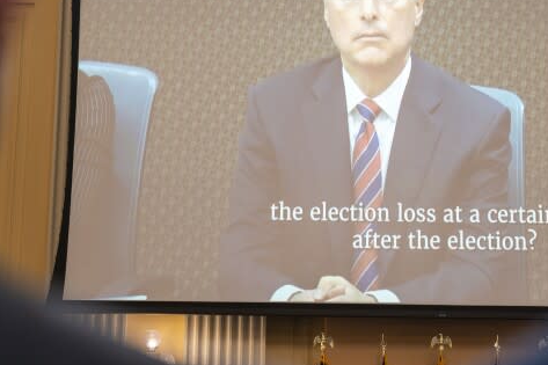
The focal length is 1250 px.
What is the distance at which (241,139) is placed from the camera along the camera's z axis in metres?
7.07

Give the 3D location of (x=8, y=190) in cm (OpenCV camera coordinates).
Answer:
(-161, 5, 771)

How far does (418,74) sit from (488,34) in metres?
0.47

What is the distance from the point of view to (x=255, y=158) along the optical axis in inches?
277

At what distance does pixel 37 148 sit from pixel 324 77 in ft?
6.21

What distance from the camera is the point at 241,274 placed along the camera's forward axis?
686 cm

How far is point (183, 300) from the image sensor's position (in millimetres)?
6837

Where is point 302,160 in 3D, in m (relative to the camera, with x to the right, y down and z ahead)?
(0.16, -0.12, 6.96)

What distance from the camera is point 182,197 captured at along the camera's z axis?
701cm

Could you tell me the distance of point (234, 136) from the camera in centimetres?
707

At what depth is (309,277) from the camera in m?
6.83

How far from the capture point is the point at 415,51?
7109 mm

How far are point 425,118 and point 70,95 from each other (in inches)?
79.5

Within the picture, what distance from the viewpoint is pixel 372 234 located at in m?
6.81

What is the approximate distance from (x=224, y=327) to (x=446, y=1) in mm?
2307

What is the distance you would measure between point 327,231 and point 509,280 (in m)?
1.04

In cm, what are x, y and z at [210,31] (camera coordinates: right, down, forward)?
(-36, -86, 716)

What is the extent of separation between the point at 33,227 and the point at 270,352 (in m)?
1.63
